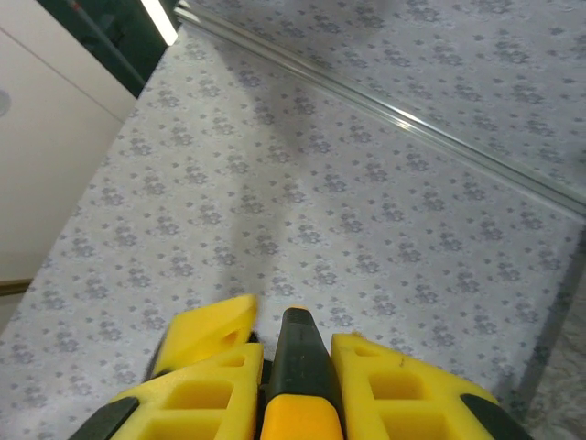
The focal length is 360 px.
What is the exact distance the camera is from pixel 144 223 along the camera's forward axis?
0.71 m

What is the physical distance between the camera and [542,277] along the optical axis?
71.1 centimetres

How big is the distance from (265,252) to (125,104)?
5.973 ft

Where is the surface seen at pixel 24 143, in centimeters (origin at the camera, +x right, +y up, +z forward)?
(-115.0, 32.8, 150.7)

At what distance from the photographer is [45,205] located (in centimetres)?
169.9

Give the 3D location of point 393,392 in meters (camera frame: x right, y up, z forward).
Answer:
(0.021, -0.036, 0.074)

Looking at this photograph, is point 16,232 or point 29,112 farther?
point 16,232

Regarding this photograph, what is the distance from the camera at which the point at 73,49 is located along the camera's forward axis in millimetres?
1633

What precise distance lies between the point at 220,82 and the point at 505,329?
0.76 metres

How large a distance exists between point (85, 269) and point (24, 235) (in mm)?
1253

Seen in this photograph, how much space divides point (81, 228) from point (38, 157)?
1181 millimetres

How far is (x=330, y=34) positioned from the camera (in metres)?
0.62

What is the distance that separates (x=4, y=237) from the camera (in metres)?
1.54

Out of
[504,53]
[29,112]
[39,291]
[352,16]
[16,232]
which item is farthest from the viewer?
[16,232]

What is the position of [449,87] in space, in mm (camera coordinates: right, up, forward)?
(259, 222, 593)

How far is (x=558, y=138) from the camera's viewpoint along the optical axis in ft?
1.90

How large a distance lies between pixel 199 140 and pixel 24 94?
1.22m

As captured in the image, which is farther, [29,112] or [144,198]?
[29,112]

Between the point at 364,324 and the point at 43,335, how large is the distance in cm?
62.5

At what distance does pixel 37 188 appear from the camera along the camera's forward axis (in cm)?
163.2

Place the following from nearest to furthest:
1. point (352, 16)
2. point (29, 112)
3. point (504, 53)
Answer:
point (504, 53) < point (352, 16) < point (29, 112)

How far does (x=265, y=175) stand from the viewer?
726 mm

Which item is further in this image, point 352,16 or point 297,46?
point 297,46
